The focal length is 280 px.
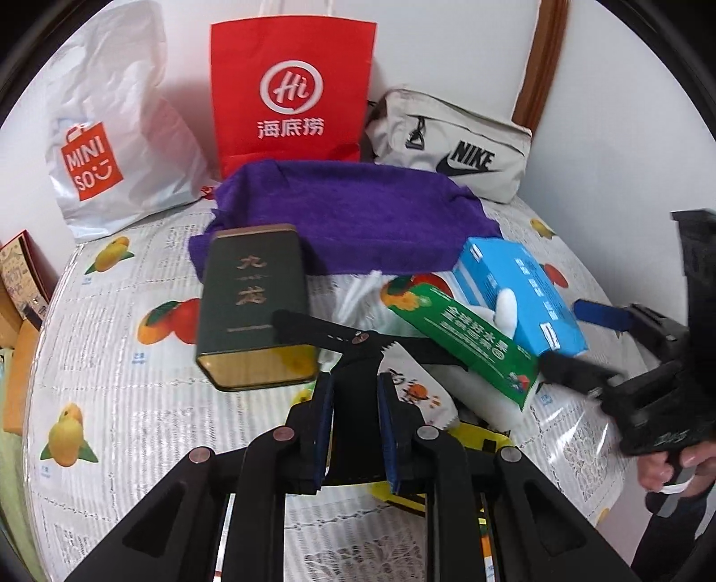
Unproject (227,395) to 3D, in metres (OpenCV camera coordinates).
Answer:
(-0.097, 0.065, 0.189)

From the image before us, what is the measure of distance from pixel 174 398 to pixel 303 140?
1.221 feet

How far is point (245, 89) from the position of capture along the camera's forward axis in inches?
10.23

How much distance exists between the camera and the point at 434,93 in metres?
0.35

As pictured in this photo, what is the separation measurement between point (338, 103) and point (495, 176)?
0.31 m

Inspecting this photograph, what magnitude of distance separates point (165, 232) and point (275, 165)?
0.608ft

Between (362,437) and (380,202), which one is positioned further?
(380,202)

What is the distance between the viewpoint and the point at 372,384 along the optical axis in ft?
0.40

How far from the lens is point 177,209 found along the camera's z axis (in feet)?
1.06

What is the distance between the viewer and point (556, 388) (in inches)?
8.83

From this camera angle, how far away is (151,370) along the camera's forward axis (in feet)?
0.61

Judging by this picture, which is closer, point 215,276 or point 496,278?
point 215,276

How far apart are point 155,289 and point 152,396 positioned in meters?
0.12

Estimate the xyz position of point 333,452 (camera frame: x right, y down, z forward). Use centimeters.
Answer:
(-0.8, 5.5, 9.7)

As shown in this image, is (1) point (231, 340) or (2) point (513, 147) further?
(2) point (513, 147)

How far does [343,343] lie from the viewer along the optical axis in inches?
5.99

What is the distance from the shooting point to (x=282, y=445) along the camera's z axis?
70 millimetres
